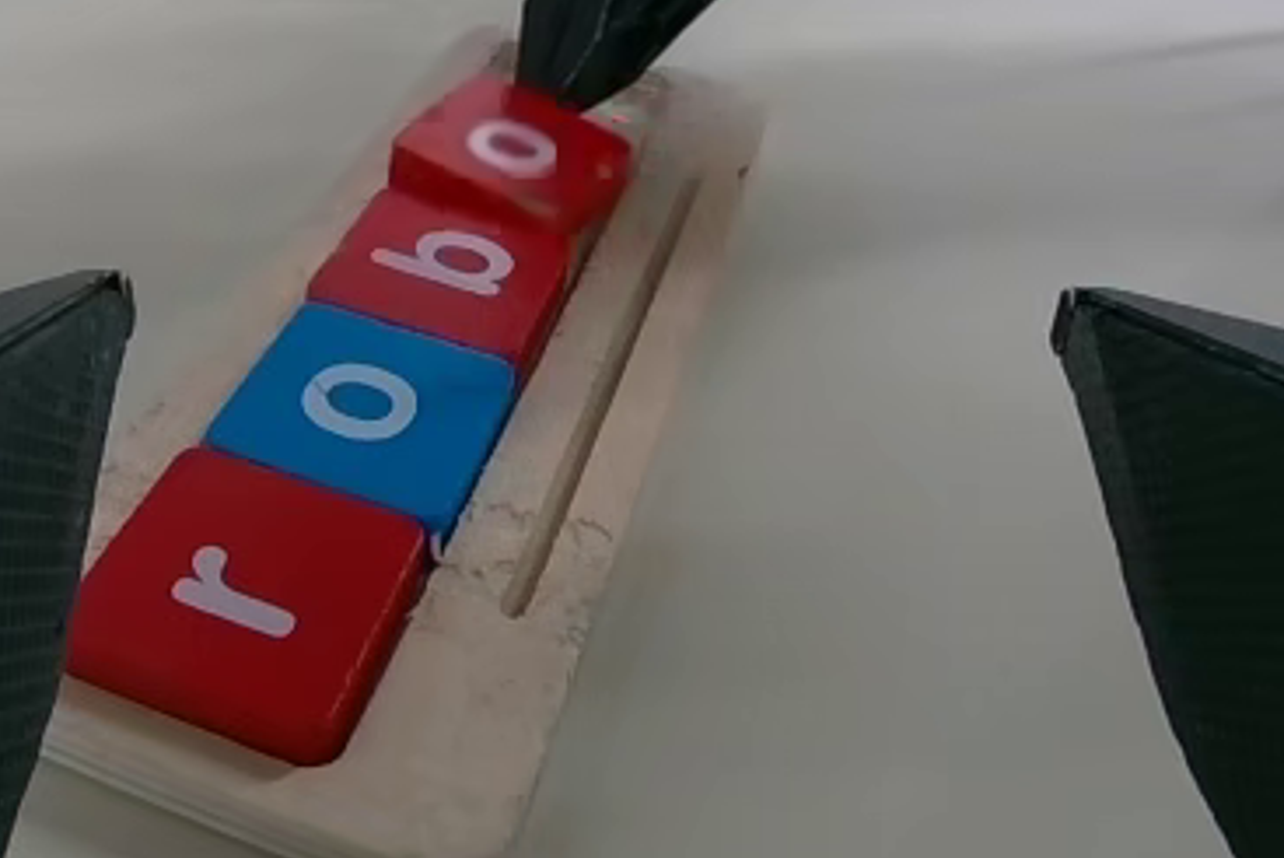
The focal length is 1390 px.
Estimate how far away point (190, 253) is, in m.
0.217
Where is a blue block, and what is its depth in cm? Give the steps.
Position in the image: (379, 411)
Edge pixels: (259, 362), (485, 455)
Span in pixels = √((485 − 259)² + (455 − 362)²) = 244 px
True span ≈ 3.2 cm
Distance from the camera = focal length × true span ÷ span in pixels = 1390 × 3.2 ÷ 244 = 18.2 cm
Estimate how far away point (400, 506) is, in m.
0.158
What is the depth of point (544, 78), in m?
0.229
